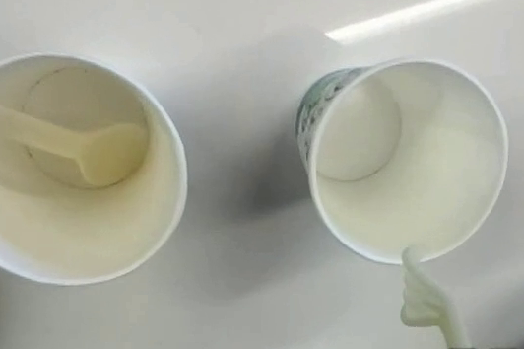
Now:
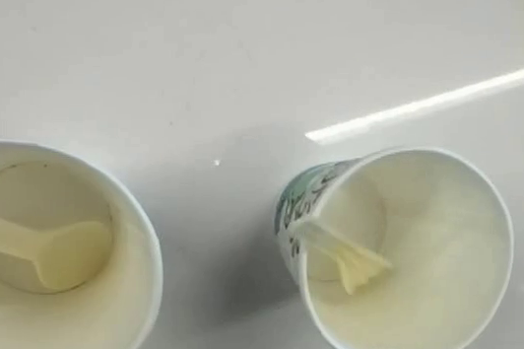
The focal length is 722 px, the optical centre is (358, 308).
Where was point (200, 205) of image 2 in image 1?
[226, 108]
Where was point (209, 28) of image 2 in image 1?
out of view
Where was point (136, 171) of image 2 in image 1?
[167, 75]
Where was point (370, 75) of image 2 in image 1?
out of view
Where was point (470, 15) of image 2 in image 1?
out of view
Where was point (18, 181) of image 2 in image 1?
[62, 85]
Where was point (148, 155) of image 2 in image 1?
[178, 60]
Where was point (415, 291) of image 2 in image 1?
[421, 192]
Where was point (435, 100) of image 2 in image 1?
[451, 5]
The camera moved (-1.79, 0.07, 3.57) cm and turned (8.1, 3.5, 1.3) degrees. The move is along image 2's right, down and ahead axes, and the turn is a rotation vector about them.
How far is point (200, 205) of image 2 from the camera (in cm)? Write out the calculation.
In image 1: (226, 108)
Lens distortion: small
Corrected for the turn = (226, 108) rotated by (-8.1, -3.5, -1.3) degrees = (181, 216)
Parallax in x = 181 - 200 = -19 px
Pixels from centre = 181 - 358 = -177 px
Depth = (focal length · move right - pixels from centre · move ahead) / parallax = (722 · (-1.79) - (-177) · 3.57) / (-19) = (-1292.38 - (-631.89)) / (-19) = -660.49 / (-19) = 34.8 cm
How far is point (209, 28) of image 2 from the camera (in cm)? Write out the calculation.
In image 1: out of view, so can't triangulate
Depth by eye ≈ 33.6 cm
